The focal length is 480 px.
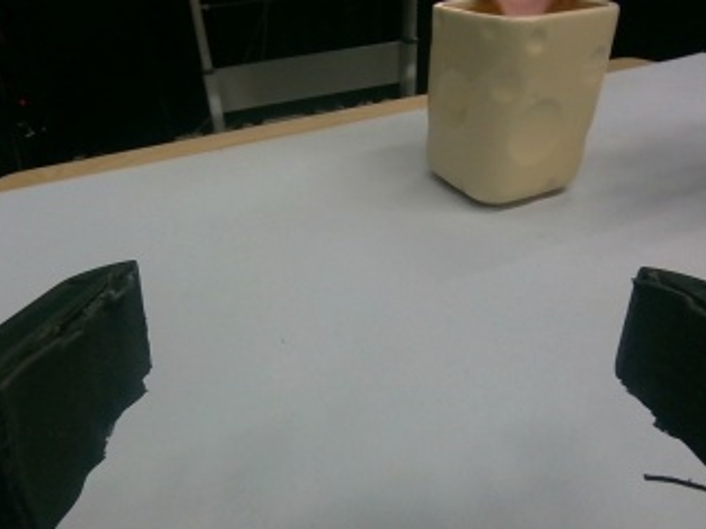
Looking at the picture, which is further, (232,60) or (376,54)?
(376,54)

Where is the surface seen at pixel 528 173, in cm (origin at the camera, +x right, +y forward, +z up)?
(10.6, 29.5, 5.6)

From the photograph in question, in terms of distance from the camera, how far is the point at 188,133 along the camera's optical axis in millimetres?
1666

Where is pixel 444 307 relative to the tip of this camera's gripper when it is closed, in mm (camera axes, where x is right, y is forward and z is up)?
(38, 121, -13)

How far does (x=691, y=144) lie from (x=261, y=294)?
1.168ft

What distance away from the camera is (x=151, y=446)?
17.6 cm

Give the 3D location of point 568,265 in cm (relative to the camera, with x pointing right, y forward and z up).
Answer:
(11.4, 25.8, -0.1)

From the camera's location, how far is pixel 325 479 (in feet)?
0.540

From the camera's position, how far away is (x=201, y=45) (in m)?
1.505

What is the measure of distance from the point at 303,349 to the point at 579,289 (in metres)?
0.140

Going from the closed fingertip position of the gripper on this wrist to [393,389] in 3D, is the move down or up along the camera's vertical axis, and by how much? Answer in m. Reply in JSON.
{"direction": "down", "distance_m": 0.043}

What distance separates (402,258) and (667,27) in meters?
1.038

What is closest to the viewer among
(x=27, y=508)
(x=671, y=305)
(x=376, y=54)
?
(x=27, y=508)

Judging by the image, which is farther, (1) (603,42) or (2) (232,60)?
(2) (232,60)

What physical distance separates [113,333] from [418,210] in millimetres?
253

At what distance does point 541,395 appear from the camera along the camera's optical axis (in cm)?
19.1

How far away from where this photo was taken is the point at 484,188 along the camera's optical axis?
0.300m

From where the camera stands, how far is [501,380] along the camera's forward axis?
0.648 feet

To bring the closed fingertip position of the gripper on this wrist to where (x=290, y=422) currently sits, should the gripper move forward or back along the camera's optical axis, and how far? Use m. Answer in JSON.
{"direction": "forward", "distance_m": 0.070}

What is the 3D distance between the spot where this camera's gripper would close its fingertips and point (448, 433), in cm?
8.9

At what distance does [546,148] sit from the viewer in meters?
0.290

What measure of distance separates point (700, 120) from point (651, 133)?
0.192 feet

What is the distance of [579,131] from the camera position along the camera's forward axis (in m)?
0.293

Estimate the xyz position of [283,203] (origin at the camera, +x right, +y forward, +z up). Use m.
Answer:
(-0.048, 0.326, 0.041)

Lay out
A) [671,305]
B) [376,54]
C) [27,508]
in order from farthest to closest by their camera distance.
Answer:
[376,54] > [671,305] > [27,508]

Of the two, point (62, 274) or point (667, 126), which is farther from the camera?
point (667, 126)

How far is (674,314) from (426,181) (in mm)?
273
